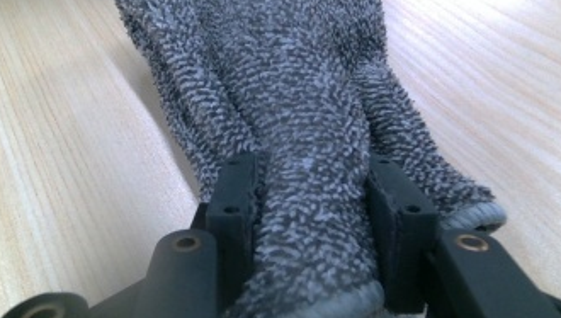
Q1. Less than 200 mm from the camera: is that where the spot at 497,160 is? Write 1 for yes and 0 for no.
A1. 1

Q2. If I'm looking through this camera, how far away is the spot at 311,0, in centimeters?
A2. 12.6 cm

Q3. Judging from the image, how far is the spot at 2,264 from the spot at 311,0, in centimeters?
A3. 12.6 cm

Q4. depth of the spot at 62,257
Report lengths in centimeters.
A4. 10.7 cm

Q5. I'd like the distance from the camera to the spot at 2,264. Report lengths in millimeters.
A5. 105 mm

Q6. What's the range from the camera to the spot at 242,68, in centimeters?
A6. 10.7 cm

